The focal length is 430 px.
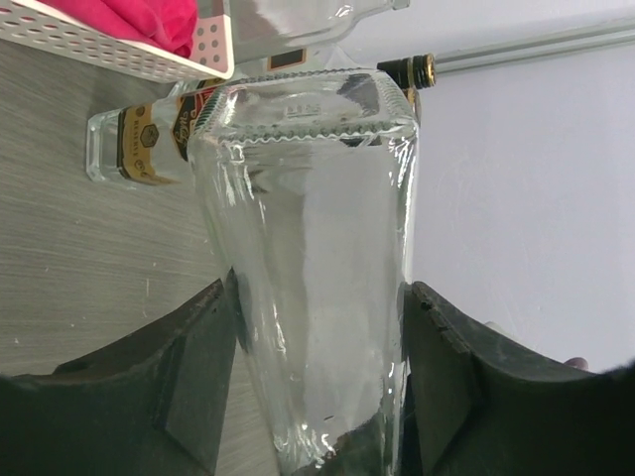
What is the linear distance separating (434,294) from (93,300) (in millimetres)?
337

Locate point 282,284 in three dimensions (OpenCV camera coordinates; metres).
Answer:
(-0.010, 0.014, 0.126)

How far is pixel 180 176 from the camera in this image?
34.7 cm

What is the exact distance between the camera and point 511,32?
70.8 cm

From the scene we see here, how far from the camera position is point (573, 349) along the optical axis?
0.622 m

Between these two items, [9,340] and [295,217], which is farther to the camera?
[9,340]

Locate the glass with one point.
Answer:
(313, 249)

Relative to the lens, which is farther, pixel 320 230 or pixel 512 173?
pixel 512 173

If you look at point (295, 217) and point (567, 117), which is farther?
point (567, 117)

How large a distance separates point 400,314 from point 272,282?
4.3cm

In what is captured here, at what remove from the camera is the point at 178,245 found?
0.472m

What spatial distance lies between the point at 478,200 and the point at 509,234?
0.076 metres

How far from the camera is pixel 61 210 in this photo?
34.9 centimetres

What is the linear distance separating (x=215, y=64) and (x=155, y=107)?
116 mm

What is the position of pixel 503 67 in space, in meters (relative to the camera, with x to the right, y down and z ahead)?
(0.330, -0.301, 0.751)

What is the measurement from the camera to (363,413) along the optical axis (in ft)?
0.495

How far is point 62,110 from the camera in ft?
1.156

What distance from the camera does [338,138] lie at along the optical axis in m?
0.103
